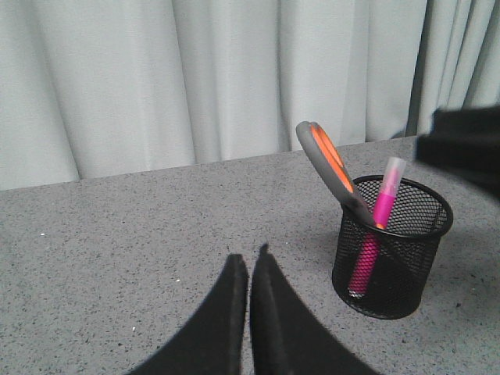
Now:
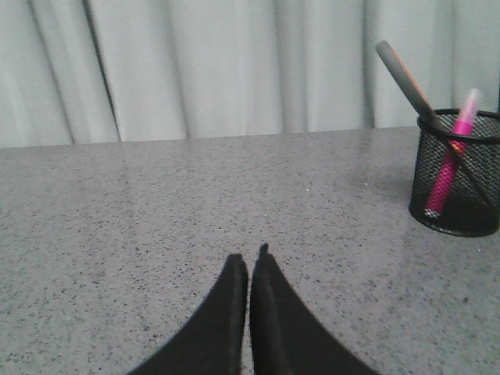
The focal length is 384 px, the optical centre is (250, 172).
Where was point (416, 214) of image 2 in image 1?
[339, 292]
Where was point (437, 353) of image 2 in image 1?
out of view
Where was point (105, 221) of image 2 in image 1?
out of view
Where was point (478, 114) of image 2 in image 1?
[401, 182]
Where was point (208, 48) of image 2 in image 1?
[93, 75]
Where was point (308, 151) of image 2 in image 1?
[223, 193]
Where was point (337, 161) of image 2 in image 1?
[255, 207]
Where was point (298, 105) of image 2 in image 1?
[209, 132]
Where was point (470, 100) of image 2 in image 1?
[393, 171]
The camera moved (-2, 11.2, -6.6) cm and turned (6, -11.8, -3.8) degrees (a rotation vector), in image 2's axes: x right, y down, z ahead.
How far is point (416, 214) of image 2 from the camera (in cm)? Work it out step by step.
Same point in image 1: (339, 292)
Lens distortion: small
Corrected for the turn = (339, 292) rotated by (-6, 11.8, 3.8) degrees = (423, 358)
Shift in y = 358 − 214 = 144 px
Pixels from centre = 358 − 172 = 186 px
Depth = (focal length × move down − pixels from centre × move ahead) / shift = (384 × 11.2 − 186 × (-6.6)) / 144 = (4300.8 − (-1227.6)) / 144 = 5528.4 / 144 = 38.4 cm
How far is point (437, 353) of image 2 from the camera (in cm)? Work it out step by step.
Same point in image 1: out of view, so can't triangulate
Depth by eye ≈ 24.3 cm
